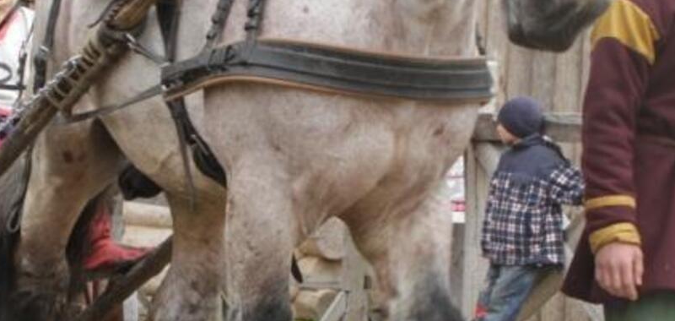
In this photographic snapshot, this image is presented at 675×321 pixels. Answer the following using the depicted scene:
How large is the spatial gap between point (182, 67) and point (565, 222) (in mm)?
4606

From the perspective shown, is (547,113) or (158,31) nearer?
(158,31)

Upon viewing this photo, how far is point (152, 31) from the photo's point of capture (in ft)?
14.5

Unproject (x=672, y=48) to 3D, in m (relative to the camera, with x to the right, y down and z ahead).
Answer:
(0.74, -0.25, 3.91)

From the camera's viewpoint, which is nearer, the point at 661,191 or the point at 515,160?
the point at 661,191

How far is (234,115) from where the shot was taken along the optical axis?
155 inches

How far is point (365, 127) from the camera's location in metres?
3.84

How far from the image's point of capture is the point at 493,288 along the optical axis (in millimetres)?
7988

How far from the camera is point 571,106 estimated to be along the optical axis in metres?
10.0

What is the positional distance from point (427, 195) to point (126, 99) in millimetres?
994

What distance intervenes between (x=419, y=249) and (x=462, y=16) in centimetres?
54

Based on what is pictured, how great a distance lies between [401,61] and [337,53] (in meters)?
0.14

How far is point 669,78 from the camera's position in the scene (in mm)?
3931

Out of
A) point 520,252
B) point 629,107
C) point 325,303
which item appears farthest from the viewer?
point 325,303

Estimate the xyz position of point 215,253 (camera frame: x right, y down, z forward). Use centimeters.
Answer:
(-34, 26, 480)

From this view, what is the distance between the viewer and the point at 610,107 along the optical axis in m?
3.84

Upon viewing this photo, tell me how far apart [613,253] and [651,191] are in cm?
22

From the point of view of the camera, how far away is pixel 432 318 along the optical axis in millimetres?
3909

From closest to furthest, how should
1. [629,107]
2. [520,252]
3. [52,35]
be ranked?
1. [629,107]
2. [52,35]
3. [520,252]

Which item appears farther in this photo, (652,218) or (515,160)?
(515,160)

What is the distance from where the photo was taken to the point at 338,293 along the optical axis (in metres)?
9.13

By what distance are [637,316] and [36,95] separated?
192cm

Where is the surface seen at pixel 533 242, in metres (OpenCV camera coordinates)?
(0.89, 0.37, 8.00)
